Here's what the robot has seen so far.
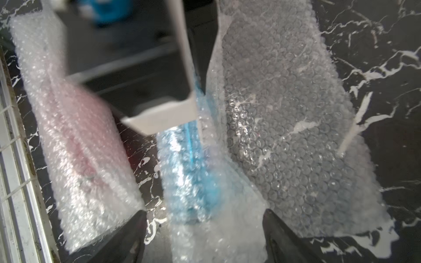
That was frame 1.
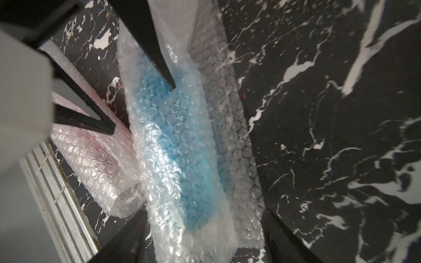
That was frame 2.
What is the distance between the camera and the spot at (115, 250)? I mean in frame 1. From the lens, the spot at (115, 250) is about 6.1 cm away.
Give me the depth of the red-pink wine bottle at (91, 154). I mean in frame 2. The depth of the red-pink wine bottle at (91, 154) is 15.9 cm.
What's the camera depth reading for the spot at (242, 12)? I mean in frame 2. In camera coordinates, the spot at (242, 12) has a depth of 16.6 cm.
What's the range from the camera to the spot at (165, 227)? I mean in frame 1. The range from the camera to the spot at (165, 227) is 18.2 cm.
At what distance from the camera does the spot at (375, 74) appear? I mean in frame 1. The camera sees the spot at (375, 74) at a depth of 17.4 cm.
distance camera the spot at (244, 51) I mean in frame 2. The estimated depth of the spot at (244, 51) from the camera is 16.4 cm.
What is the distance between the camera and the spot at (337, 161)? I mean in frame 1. The spot at (337, 161) appears at a camera distance of 16.4 cm.
